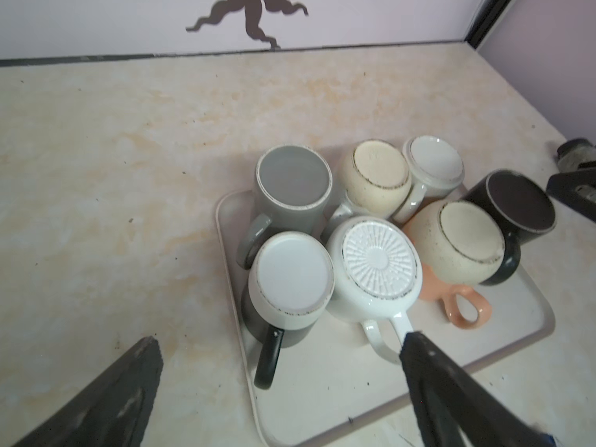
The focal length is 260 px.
Is the tray located at [336, 388] inside the sphere of radius 10 cm centered on the gripper fingertips? Return JSON. Answer: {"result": false}
Does the white mug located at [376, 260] have to shift right to be in line with the gripper, which stays put? Return JSON. Answer: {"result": false}
To head to the peach handle, should the tray located at [336, 388] move down or up in the image? Return JSON. Answer: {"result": "up"}
Quick one: in the image, is the tray located at [336, 388] right of the peach handle or left of it? Return JSON. Answer: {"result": "left"}
Up or down in the image: which way must the white mug move to reach the tray located at [336, 388]? Return JSON. Answer: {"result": "down"}
Advancing 8 cm: do the gripper fingertips stop short of the peach handle? Return JSON. Answer: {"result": true}
